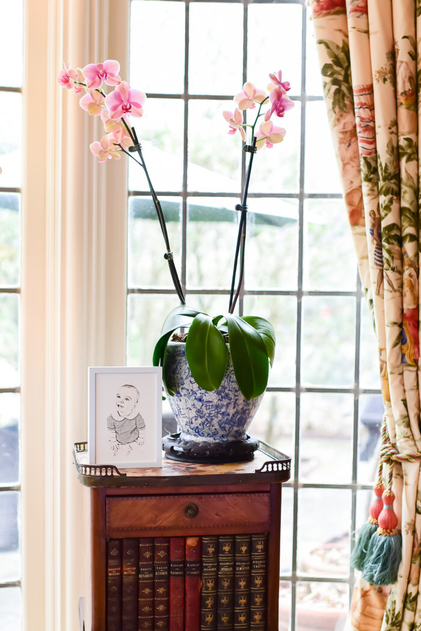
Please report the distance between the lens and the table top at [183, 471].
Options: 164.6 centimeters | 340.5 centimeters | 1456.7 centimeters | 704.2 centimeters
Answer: 164.6 centimeters
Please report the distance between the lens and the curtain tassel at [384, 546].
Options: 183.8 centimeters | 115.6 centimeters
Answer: 183.8 centimeters
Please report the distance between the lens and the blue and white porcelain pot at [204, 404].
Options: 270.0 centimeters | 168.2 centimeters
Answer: 168.2 centimeters
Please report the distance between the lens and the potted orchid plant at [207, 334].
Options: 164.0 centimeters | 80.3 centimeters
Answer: 164.0 centimeters
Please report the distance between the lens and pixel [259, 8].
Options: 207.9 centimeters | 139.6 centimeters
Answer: 207.9 centimeters
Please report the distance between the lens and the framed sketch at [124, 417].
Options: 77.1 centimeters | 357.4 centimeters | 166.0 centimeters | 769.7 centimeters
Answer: 166.0 centimeters
